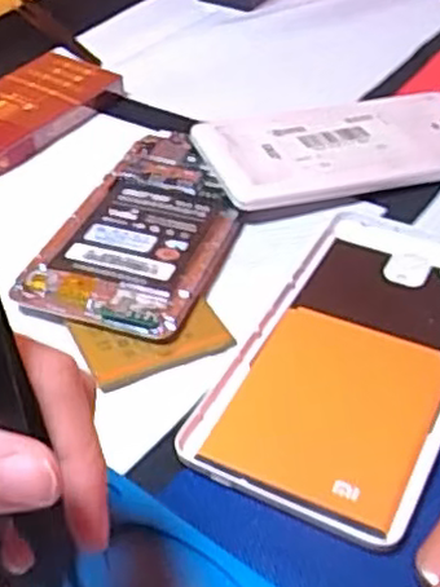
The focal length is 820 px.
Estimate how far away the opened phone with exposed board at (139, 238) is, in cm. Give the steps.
Edges: (186, 137), (36, 311)
Real size ≈ 10.0 cm
Apparent size = sqrt((186 - 36)^2 + (311 - 137)^2) = 230 px
Depth = focal length * real size / apparent size = 820 * 10.0 / 230 = 35.7 cm
